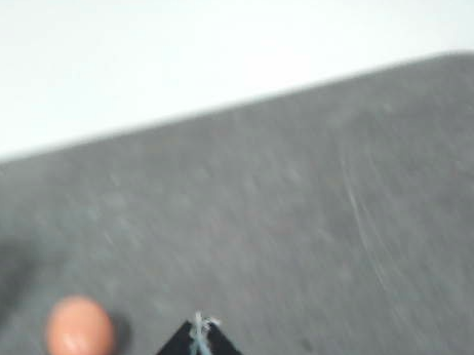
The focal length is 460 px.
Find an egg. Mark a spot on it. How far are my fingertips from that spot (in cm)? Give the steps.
Where the fingertips would meet: at (202, 330), depth ~ 13.4 cm
Egg: at (80, 337), depth ~ 30.3 cm
Forward = object depth - fingertip depth = 30.3 - 13.4 = 16.9 cm
Right of the fingertips ~ -8.0 cm
Down from the fingertips ~ 3.7 cm
Total distance = sqrt(forward**2 + right**2 + down**2) = sqrt(16.9**2 + (-8.0)**2 + 3.7**2) = 19.1 cm
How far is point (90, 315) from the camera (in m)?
0.317
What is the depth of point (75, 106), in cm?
72.1
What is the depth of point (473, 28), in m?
0.683
